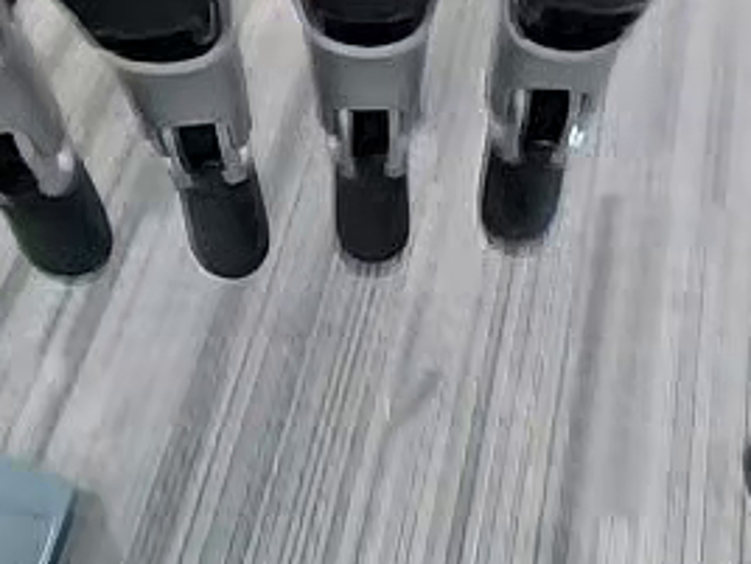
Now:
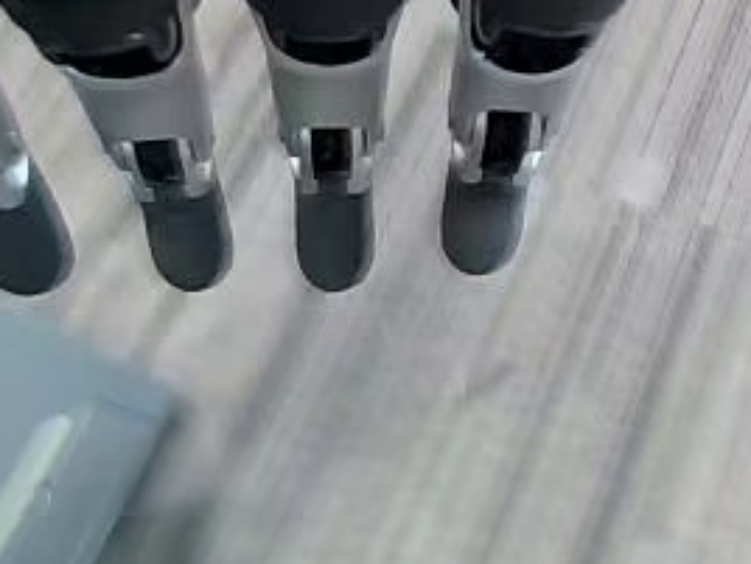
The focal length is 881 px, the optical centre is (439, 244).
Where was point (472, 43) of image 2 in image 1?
on the gripper
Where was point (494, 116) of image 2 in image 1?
on the gripper
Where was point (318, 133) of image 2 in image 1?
on the gripper
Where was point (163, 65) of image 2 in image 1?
on the gripper
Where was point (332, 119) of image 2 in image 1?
on the gripper
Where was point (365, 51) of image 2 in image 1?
on the gripper
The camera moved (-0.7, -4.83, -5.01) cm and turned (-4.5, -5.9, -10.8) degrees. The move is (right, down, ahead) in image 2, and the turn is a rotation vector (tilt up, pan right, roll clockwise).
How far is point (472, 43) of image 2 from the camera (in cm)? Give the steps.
Match in image 1: it moves with the camera, so can't triangulate
Estimated depth ≈ 11.7 cm
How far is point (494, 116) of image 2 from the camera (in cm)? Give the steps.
Match in image 1: it moves with the camera, so can't triangulate
Estimated depth ≈ 12.9 cm
